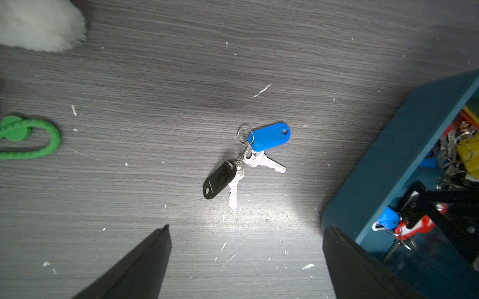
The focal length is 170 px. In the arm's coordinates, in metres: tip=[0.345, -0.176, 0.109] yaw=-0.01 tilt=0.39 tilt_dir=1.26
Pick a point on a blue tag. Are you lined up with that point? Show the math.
Blue tag: pixel (272, 136)
Where the gripper would land: (232, 183)
Offset right in the image ≈ 0.043 m
Offset up in the image ≈ 0.050 m
Image right, in the arm's axes = (cos(yaw), sin(yaw)) = (cos(-0.01), sin(-0.01)) = (1.000, -0.010)
Image up, in the arm's axes = (-sin(yaw), cos(yaw)) = (0.010, 1.000)
Move = offset right × image right + offset up × image up = 0.043 × (1.000, -0.010) + 0.050 × (0.010, 1.000) = (0.043, 0.050) m
Target = tip + move = (0.345, -0.176) + (0.043, 0.050) = (0.388, -0.126) m
Distance to move = √(0.043² + 0.050²) = 0.066 m
Lined up (within 0.02 m)? 0.066 ≥ 0.02, so no
